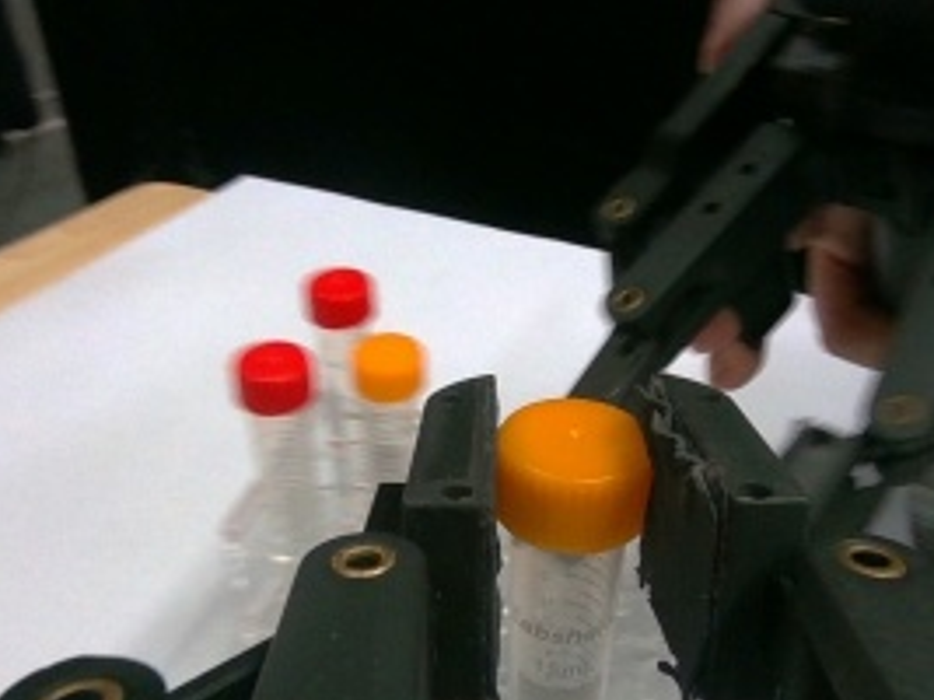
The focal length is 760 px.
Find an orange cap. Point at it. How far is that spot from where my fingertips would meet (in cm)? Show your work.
Where the fingertips would meet: pixel (564, 467), depth ≈ 11.4 cm
Orange cap: pixel (571, 474), depth ≈ 8.4 cm
Ahead = object depth - fingertip depth = 8.4 - 11.4 = -3.0 cm
Right of the fingertips ≈ -0.2 cm
Down from the fingertips ≈ -0.1 cm
Distance = √(ahead² + right² + down²) = √((-3.0)² + (-0.2)² + (-0.1)²) = 3.0 cm
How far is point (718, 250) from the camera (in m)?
0.151
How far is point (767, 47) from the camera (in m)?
0.155
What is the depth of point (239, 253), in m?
0.514
